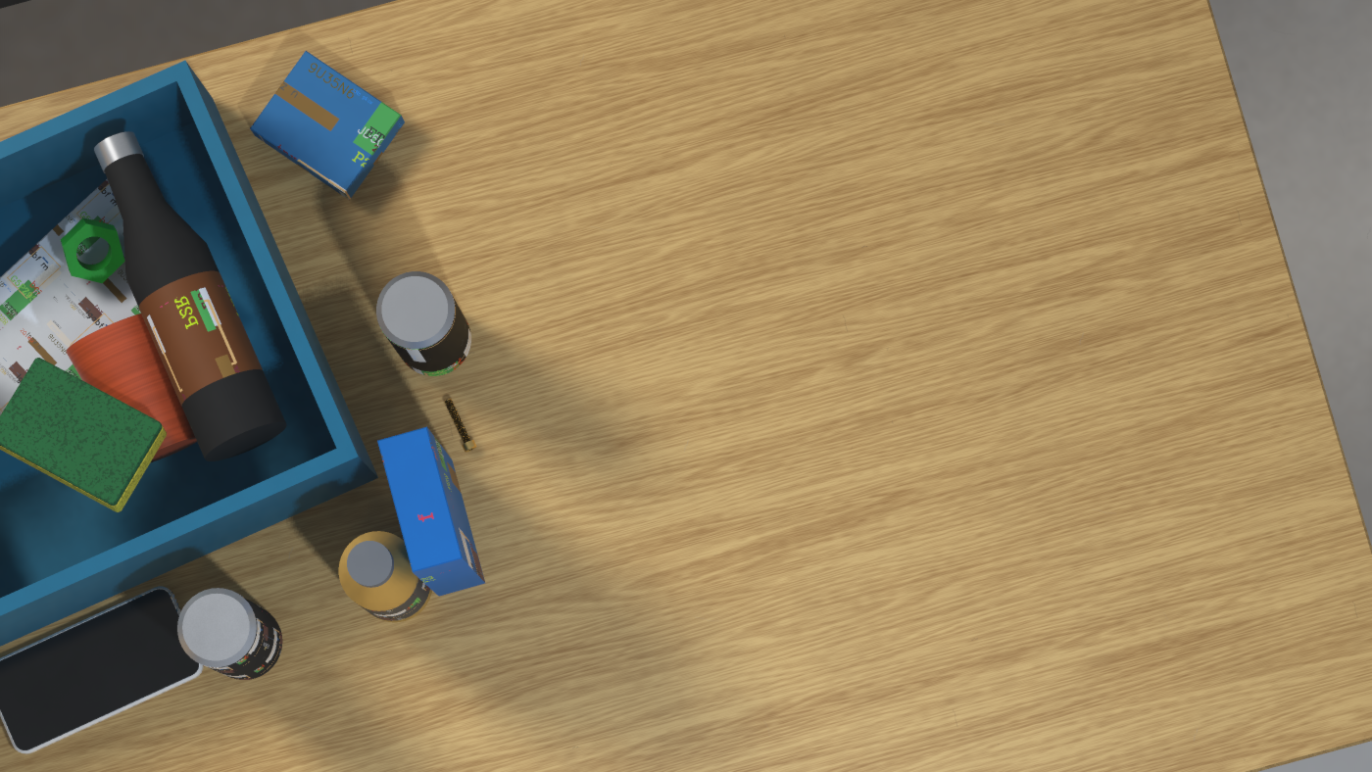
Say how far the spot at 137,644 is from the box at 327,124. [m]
0.39 m
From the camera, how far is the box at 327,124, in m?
2.68 m
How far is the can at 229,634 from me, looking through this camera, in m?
2.52 m
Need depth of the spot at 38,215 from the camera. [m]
2.70 m
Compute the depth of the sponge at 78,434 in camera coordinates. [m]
2.56 m
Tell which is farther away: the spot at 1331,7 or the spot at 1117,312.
the spot at 1331,7
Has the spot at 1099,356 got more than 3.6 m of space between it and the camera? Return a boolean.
false
